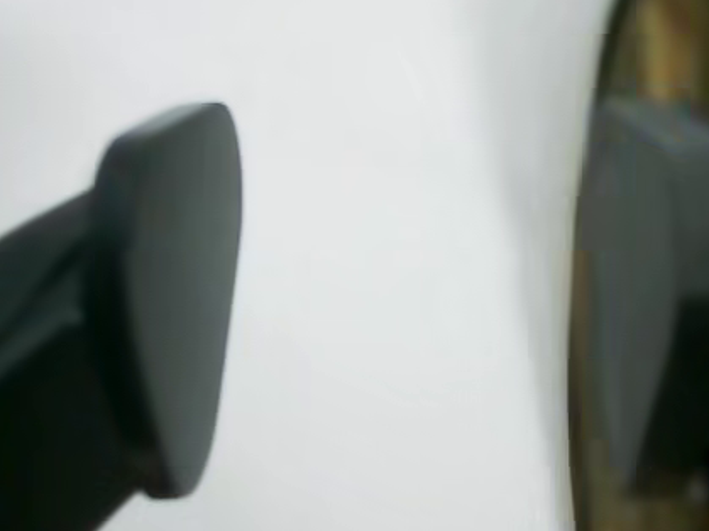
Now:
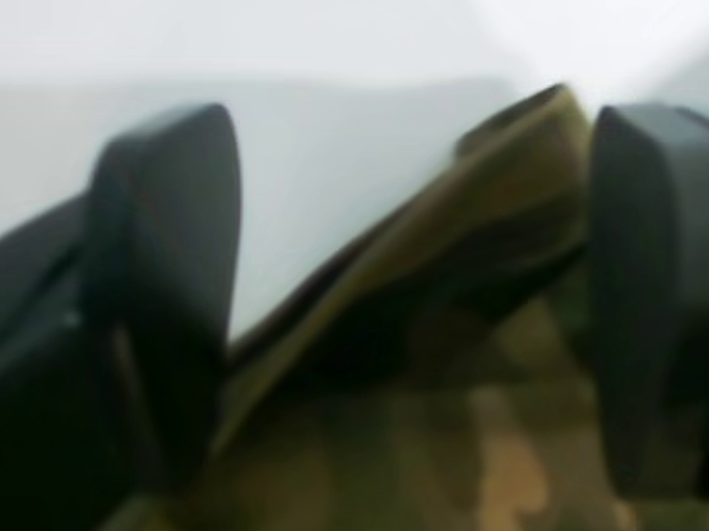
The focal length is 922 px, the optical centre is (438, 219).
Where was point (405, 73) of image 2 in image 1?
out of view
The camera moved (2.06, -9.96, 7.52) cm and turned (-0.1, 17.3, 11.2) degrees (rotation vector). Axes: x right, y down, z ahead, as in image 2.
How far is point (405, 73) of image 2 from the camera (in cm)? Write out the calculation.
In image 1: out of view, so can't triangulate
Estimated depth ≈ 13.6 cm
